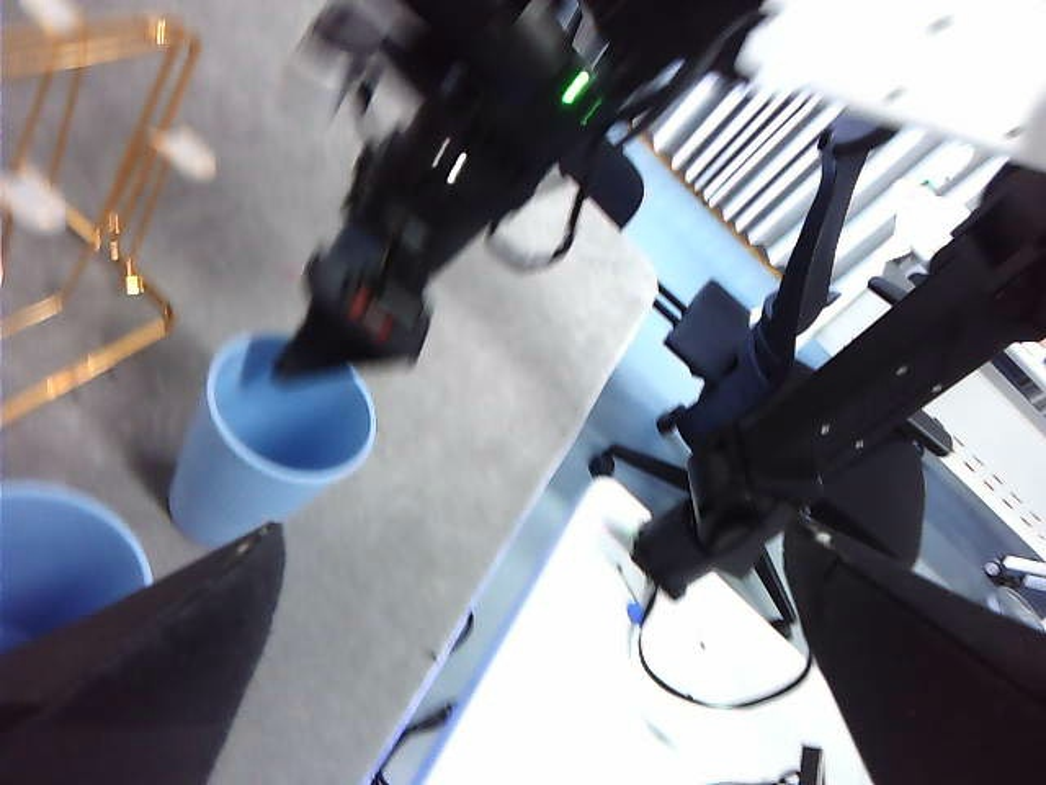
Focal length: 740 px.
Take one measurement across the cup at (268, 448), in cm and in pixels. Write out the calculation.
Real size ≈ 8.0 cm
Edges: (190, 420), (345, 476)
Size in pixels = sqrt((345 - 190)^2 + (476 - 420)^2) = 165 px
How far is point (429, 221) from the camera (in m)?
0.34
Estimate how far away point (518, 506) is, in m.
0.56
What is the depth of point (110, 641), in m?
0.09
